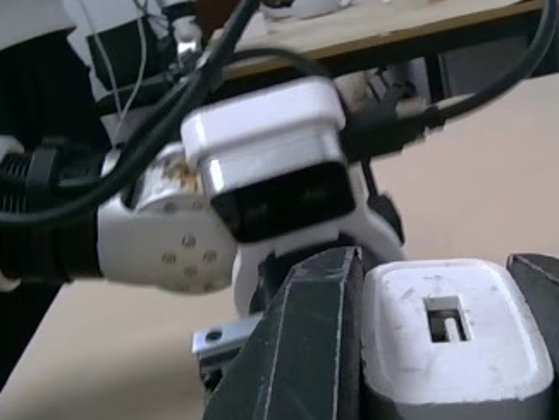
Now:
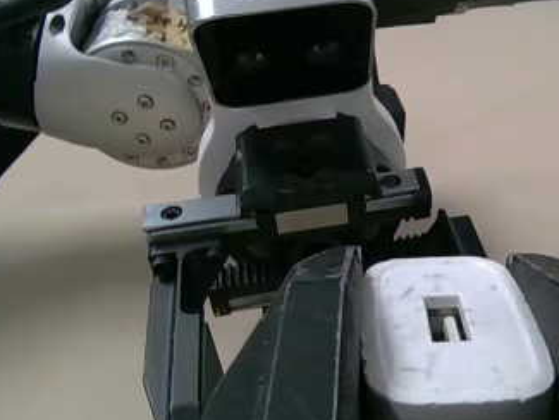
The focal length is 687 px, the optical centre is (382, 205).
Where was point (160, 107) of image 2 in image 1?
[202, 243]
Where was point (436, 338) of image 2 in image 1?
on the gripper
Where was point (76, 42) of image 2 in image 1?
[125, 202]
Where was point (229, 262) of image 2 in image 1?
hidden
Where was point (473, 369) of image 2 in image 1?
on the gripper
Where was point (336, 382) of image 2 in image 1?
on the gripper
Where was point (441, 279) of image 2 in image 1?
on the gripper
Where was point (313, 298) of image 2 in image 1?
on the gripper
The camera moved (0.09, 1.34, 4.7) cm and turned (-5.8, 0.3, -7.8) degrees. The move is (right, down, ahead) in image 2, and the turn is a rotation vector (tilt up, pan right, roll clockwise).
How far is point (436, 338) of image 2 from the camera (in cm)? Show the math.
Same point in image 1: it moves with the camera, so can't triangulate
Depth by eye ≈ 8.0 cm
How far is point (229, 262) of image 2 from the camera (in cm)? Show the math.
Same point in image 1: hidden, so can't triangulate
Depth by eye ≈ 17.5 cm
